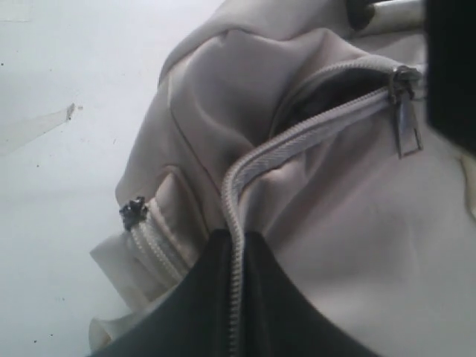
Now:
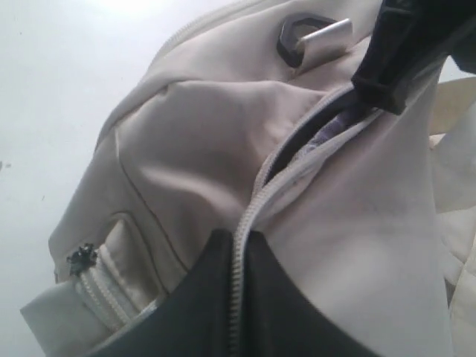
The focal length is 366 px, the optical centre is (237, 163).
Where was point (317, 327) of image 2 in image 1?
on the gripper
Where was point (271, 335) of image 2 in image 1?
on the gripper
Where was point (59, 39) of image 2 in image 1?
out of view
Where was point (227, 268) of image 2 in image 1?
on the gripper
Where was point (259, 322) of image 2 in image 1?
on the gripper
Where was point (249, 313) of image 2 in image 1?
on the gripper
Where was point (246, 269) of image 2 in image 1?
on the gripper
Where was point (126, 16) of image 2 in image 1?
out of view
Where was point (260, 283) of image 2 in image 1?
on the gripper
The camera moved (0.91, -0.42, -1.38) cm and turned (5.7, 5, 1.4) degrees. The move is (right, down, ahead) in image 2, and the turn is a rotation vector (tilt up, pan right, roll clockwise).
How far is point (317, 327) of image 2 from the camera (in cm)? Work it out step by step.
Match in image 1: it moves with the camera, so can't triangulate
Depth by eye ~ 6.9 cm
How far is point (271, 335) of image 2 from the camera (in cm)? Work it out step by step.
Match in image 1: it moves with the camera, so can't triangulate
Depth by eye ~ 6.5 cm
